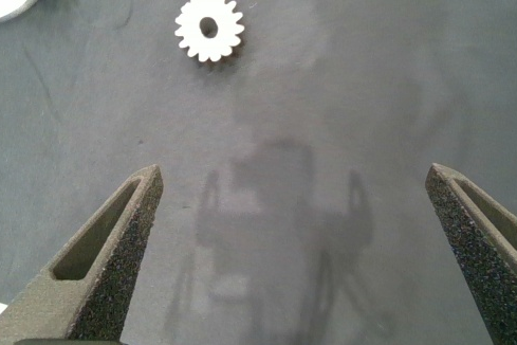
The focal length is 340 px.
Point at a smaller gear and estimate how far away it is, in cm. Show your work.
Location: (209, 30)
Edge pixels: (176, 31), (242, 31)
Apparent size = 242 - 176 = 66 px
Physical size ~ 4.4 cm
Depth = focal length * physical size / apparent size = 340 * 4.4 / 66 = 22.7 cm
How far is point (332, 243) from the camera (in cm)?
26.5
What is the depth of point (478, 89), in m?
0.25
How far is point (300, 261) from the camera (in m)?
0.27
